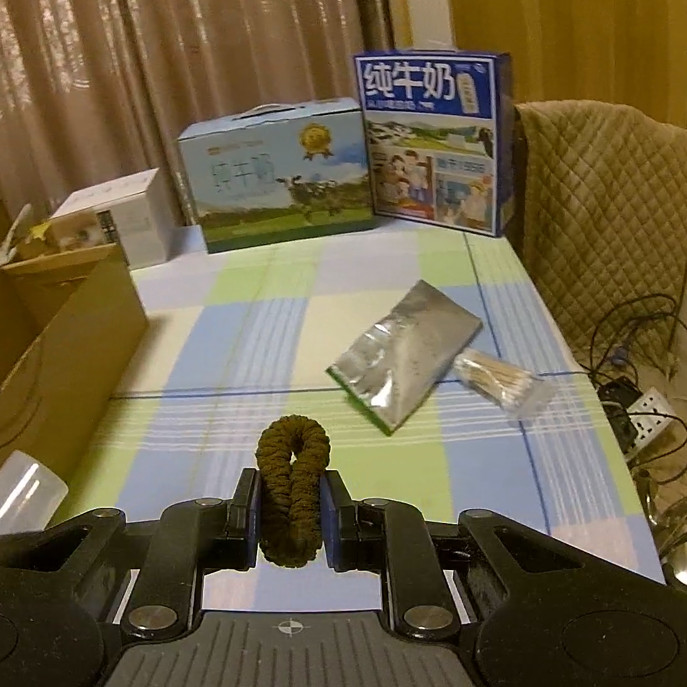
In a depth map from this camera where larger values mean farther, would the silver foil packet at (397, 361) have a larger value than the power strip? No
In which direction, rightward or leftward from the camera, would a sideways sweep of the power strip bring it into contact with the silver foil packet at (397, 361)? Leftward
Moving the power strip only sideways to close the gap with the silver foil packet at (397, 361), does it go left or right? Left
Should someone behind the camera, looking the same way, grab the small white box at (132, 208) with their right or left hand to avoid reaching across their body? Left
In 'the silver foil packet at (397, 361) is ___ the camera than the power strip', which phrase, closer to or farther from, would make the sentence right? Closer to
